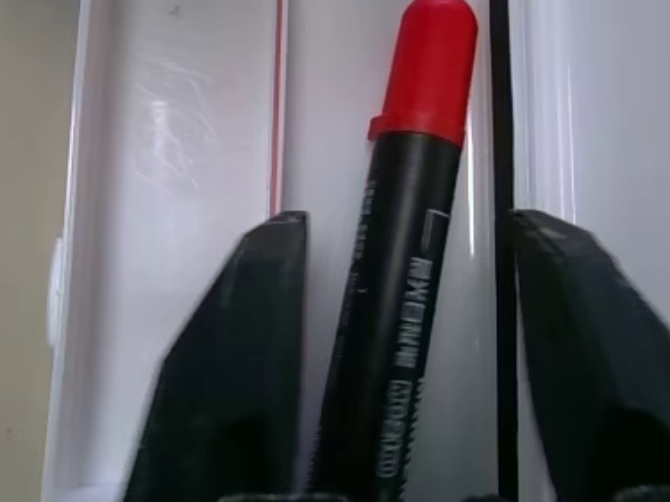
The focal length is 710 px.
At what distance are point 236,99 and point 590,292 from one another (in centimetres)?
8.1

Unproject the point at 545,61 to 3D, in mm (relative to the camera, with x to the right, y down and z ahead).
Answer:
(43, -39, 141)

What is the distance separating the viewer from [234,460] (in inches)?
3.03

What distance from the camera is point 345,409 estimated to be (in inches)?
4.79

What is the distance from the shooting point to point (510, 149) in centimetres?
14.2

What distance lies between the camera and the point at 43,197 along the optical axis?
0.140m

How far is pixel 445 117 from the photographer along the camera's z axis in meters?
0.131

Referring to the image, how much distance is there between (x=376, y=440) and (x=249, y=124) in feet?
0.217

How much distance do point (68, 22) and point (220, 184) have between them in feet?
0.151

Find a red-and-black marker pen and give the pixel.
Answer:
[401, 233]

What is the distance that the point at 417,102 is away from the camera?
0.131 m

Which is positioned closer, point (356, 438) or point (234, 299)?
point (234, 299)

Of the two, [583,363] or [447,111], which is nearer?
[583,363]

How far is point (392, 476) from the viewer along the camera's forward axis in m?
0.122

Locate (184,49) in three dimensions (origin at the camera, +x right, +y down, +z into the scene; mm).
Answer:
(-31, -41, 142)

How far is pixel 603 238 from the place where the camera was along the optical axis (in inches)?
5.22

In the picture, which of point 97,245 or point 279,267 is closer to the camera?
point 279,267

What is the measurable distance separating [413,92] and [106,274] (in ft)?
0.225
